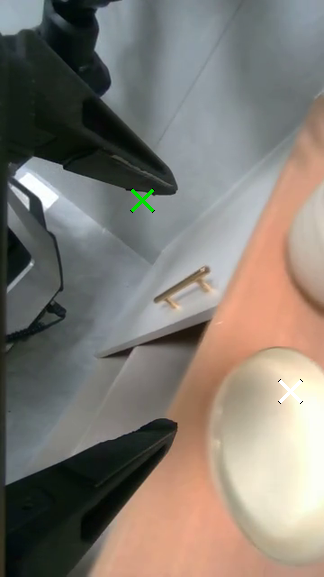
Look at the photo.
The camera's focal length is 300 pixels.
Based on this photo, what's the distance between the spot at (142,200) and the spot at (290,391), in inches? 28.9 in
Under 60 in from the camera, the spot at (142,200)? yes
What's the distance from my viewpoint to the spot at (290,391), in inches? 10.3 in
